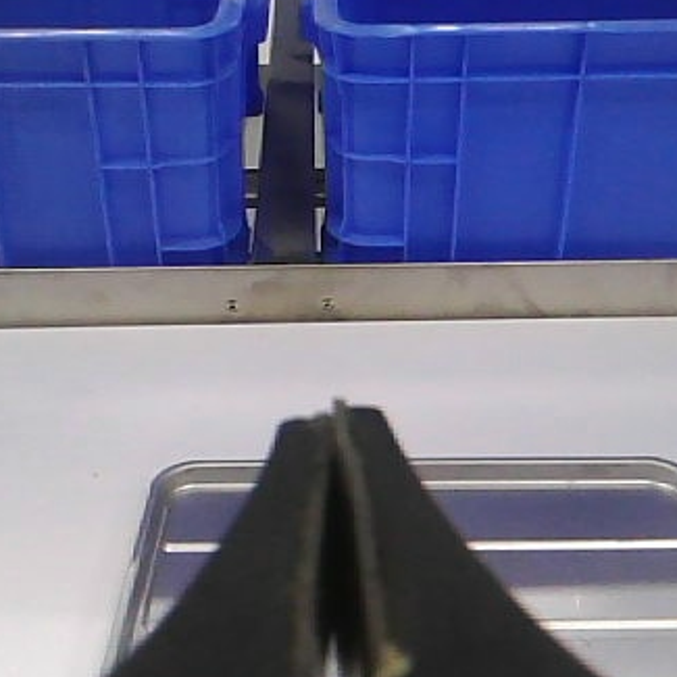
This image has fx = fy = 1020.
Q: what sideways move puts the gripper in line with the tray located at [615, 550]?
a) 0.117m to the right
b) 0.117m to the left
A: a
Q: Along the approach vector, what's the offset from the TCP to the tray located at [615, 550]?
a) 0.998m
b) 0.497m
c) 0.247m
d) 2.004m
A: c
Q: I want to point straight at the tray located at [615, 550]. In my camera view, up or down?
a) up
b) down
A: b
